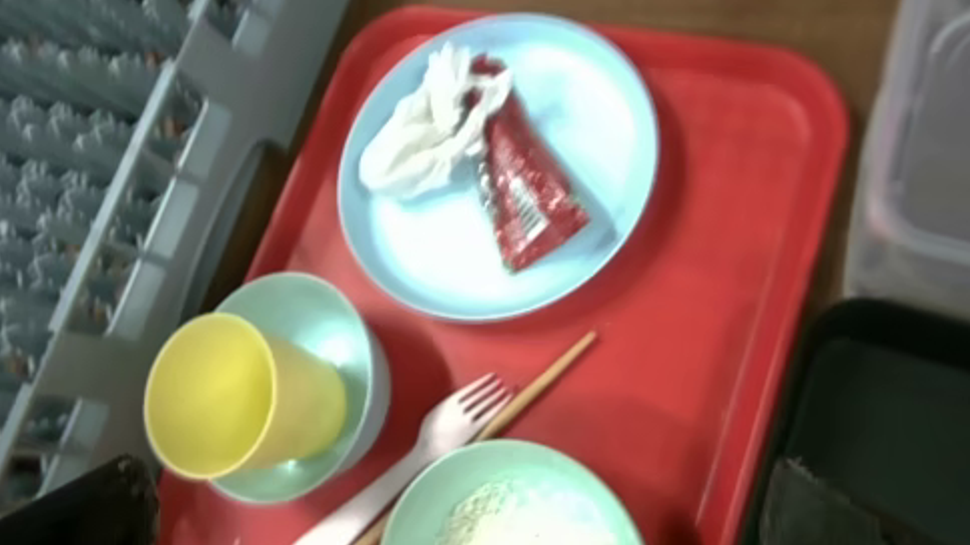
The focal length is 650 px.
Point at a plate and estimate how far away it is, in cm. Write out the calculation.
Location: (421, 243)
Endpoints: (380, 285), (615, 50)
Size in the image = sqrt((615 - 380)**2 + (285 - 50)**2) = 332 px
True size ~ 18.2 cm
Distance = focal length * true size / size in the image = 650 * 18.2 / 332 = 35.6 cm
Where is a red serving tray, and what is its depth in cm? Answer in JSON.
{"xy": [658, 409], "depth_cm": 31.1}
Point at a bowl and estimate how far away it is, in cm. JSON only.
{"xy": [289, 303], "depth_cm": 36.5}
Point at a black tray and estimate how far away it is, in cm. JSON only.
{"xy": [942, 413], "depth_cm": 27.1}
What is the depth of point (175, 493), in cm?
38.9
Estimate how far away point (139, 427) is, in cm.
38.6
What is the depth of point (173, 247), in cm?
38.4
